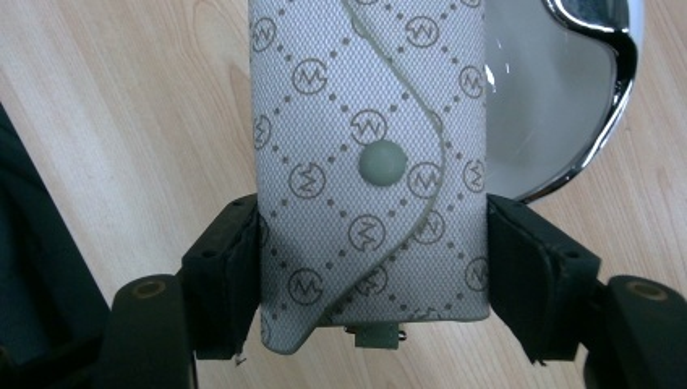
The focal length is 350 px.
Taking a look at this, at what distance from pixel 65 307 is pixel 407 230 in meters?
0.30

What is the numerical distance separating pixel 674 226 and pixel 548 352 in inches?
9.90

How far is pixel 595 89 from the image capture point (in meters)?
0.12

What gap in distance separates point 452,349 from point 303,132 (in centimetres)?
21.1

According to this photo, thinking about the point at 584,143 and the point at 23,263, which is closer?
the point at 584,143

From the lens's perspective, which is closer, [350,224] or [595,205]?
[350,224]

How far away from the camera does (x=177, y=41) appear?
0.682 ft

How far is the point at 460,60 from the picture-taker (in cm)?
7.5

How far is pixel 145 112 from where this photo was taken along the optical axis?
8.20 inches

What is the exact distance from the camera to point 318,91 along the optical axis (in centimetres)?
7.2

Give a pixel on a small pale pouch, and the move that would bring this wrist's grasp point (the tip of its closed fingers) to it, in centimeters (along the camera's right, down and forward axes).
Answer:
[368,162], offset (-0.4, -1.3, -4.1)

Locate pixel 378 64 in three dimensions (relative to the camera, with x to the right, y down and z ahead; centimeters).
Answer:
(0.7, -2.7, 7.2)

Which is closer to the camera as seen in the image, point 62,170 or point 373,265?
point 373,265

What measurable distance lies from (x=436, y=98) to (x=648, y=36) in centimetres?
25.3

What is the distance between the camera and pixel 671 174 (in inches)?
9.28

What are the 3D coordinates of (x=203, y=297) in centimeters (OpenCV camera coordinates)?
(-2.6, 1.9, 6.6)

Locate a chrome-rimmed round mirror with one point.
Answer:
[559,104]

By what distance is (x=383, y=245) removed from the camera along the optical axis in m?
0.07

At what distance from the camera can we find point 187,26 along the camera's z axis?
0.682 ft

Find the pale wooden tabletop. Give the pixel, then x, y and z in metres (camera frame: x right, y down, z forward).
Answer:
(104, 122), at (-0.141, -0.042, 0.207)
